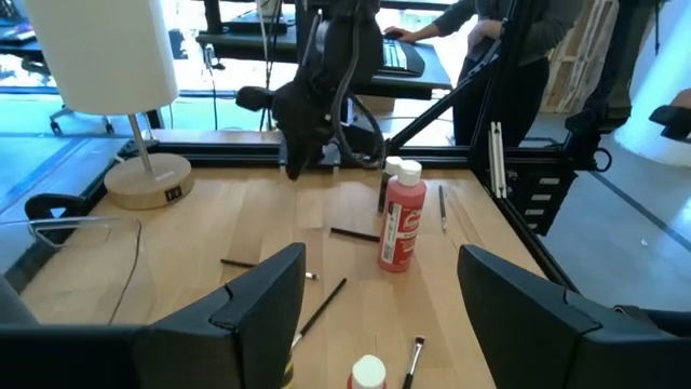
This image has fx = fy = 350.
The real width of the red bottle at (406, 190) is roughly 46 millimetres.
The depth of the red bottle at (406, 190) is 425 millimetres.
